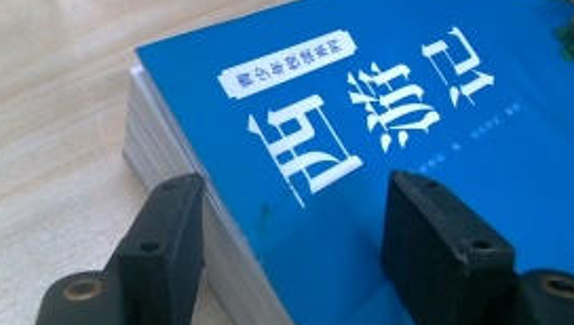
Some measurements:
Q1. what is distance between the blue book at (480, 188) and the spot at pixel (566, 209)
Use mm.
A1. Approximately 40 mm.

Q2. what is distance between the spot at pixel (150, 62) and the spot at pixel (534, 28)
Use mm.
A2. Approximately 143 mm.

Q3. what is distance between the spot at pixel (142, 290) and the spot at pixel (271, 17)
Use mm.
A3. Approximately 73 mm.

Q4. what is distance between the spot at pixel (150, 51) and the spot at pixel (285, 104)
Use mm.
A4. Approximately 31 mm.

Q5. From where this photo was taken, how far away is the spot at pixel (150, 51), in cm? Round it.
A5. About 10 cm.

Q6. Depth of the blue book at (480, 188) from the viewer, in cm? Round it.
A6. It's 11 cm away.

